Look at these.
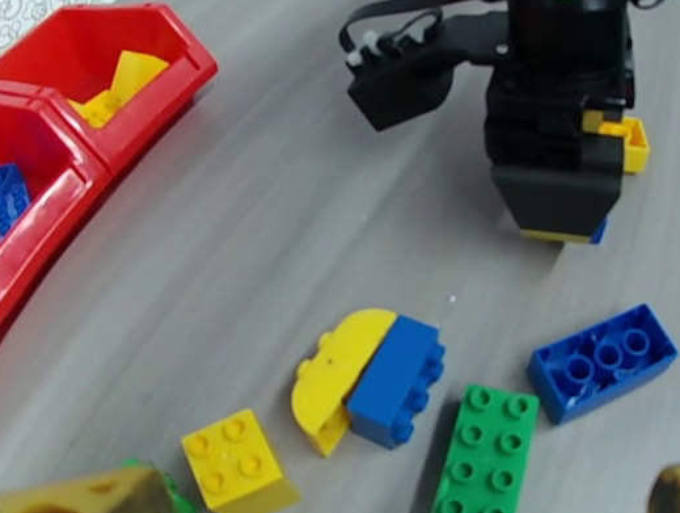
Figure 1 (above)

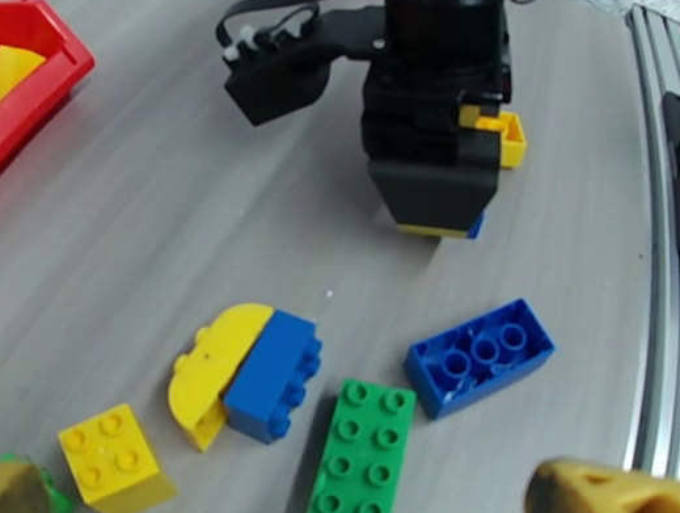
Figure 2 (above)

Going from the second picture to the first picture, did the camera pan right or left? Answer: left
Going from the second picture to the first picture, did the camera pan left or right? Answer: left
